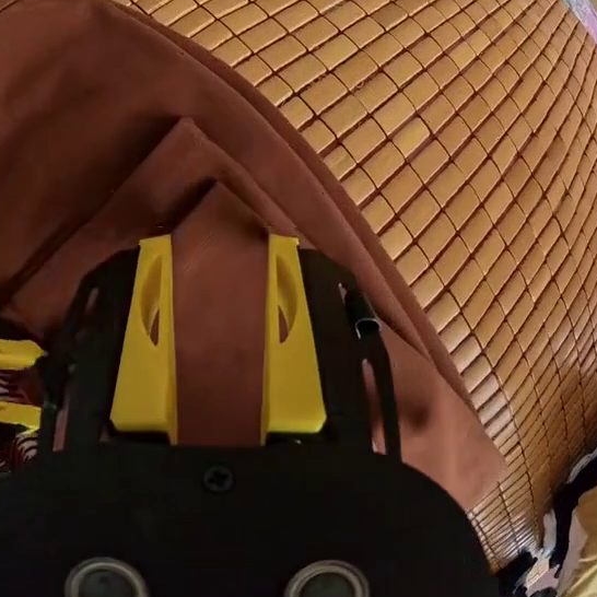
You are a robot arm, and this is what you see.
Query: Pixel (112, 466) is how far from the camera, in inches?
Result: It's roughly 1.8 inches from the lens.
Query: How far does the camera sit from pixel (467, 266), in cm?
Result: Depth: 26.1 centimetres.
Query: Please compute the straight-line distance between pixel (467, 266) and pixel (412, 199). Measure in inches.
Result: Somewhere around 3.1 inches.
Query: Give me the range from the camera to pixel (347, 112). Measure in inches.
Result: It's 8.7 inches away.
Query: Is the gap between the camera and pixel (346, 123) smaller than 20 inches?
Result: Yes.
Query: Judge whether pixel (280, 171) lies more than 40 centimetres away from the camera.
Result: No.
